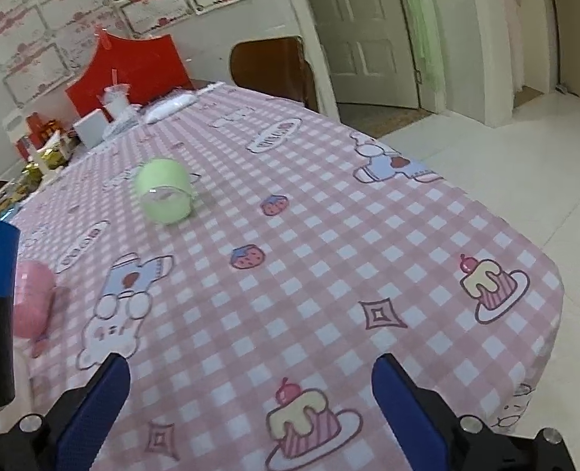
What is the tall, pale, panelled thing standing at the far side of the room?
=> It is a door.
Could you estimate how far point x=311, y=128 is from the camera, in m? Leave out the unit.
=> 0.415
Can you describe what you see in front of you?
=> I see a table with a pink-and-white striped covering decorated with cupcake and teapot designs, with a small green object on it, more items along the left side, and a door in the background.
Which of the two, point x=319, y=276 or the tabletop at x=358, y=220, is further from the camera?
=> tabletop at x=358, y=220
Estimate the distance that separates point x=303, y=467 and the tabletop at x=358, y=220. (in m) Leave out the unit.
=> 0.185
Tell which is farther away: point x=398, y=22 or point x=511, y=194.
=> point x=398, y=22
